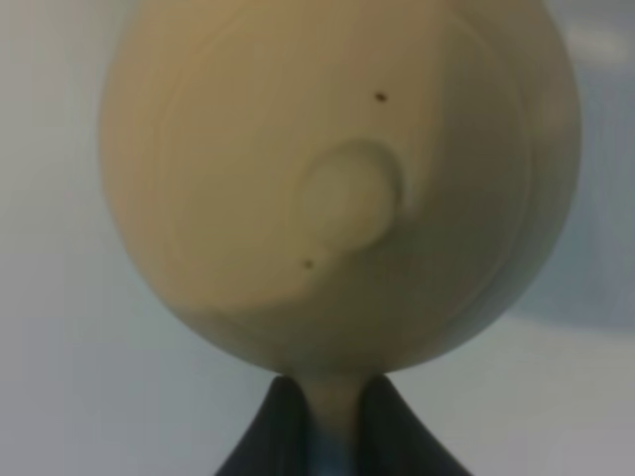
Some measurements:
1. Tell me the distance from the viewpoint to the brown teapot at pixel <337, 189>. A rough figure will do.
The camera is 87 mm from the brown teapot at pixel <337, 189>.
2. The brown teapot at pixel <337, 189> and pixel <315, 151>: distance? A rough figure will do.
About 7 mm apart.
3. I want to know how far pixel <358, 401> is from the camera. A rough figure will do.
It's roughly 107 mm from the lens.
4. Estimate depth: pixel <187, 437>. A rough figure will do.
Pixel <187, 437> sits about 266 mm away.
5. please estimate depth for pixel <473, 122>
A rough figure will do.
Close to 90 mm.
